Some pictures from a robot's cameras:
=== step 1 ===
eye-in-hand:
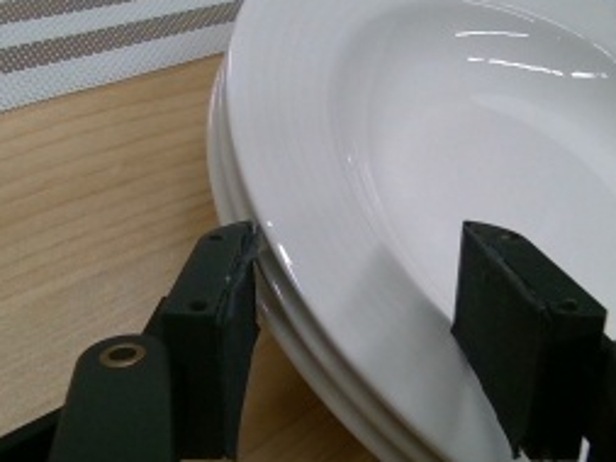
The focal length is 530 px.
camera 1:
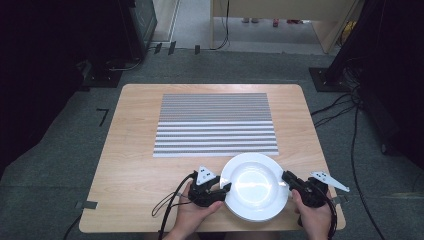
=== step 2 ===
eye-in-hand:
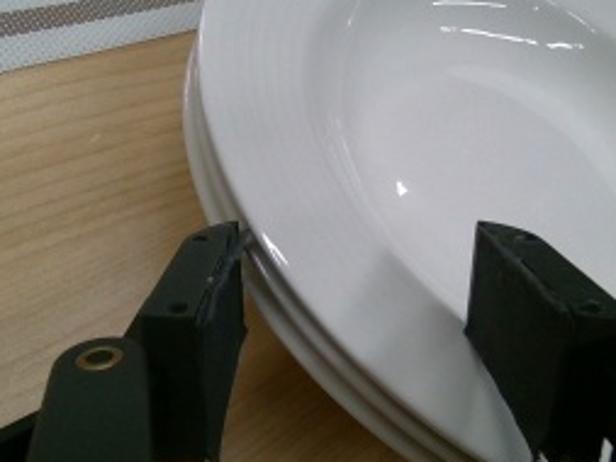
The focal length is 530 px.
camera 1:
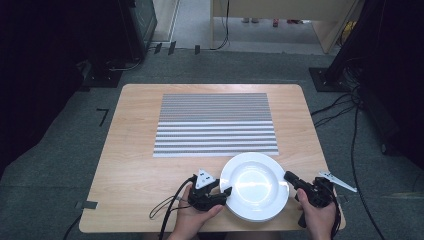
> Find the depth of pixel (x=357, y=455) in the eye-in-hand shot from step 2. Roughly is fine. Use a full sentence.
The distance between the lens and pixel (x=357, y=455) in the eye-in-hand shot from step 2 is 14 cm.
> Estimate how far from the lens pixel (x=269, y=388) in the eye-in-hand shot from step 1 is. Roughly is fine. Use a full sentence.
The photo places pixel (x=269, y=388) in the eye-in-hand shot from step 1 at a depth of 14 cm.
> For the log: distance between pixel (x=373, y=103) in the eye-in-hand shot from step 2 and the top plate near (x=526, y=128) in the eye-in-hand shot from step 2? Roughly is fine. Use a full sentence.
The distance separating pixel (x=373, y=103) in the eye-in-hand shot from step 2 and the top plate near (x=526, y=128) in the eye-in-hand shot from step 2 is roughly 6 cm.
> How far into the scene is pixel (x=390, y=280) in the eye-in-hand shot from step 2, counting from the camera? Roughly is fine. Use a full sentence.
As far as I can tell, pixel (x=390, y=280) in the eye-in-hand shot from step 2 is 10 cm from the camera.
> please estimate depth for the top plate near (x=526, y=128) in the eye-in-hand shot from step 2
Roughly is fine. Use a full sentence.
As far as I can tell, the top plate near (x=526, y=128) in the eye-in-hand shot from step 2 is 20 cm from the camera.
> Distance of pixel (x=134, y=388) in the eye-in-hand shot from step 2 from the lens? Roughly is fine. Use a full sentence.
The estimated depth of pixel (x=134, y=388) in the eye-in-hand shot from step 2 from the camera is 6 cm.
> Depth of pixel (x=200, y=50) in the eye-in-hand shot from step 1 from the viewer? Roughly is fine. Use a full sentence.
The camera's distance to pixel (x=200, y=50) in the eye-in-hand shot from step 1 comes out to 20 cm.
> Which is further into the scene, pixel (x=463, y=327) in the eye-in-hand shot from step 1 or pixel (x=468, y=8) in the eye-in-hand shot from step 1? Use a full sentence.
Checking pixel (x=463, y=327) in the eye-in-hand shot from step 1 against pixel (x=468, y=8) in the eye-in-hand shot from step 1, the farther from the camera turns out to be pixel (x=468, y=8) in the eye-in-hand shot from step 1.
